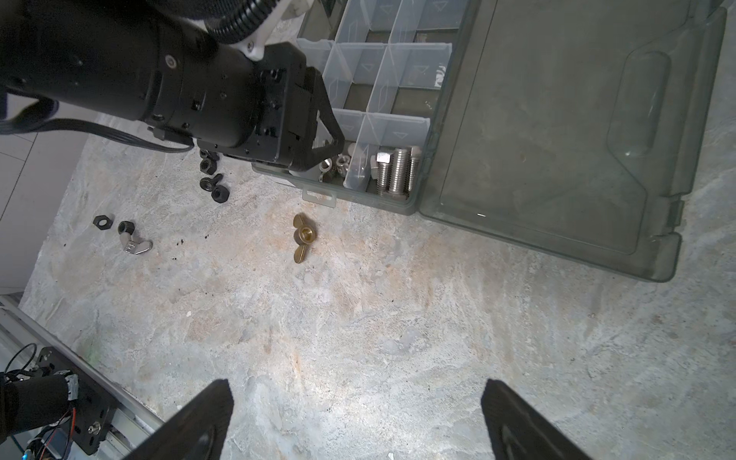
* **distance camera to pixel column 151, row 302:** 15.2 inches
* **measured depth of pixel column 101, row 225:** 17.7 inches
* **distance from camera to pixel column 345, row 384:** 10.8 inches
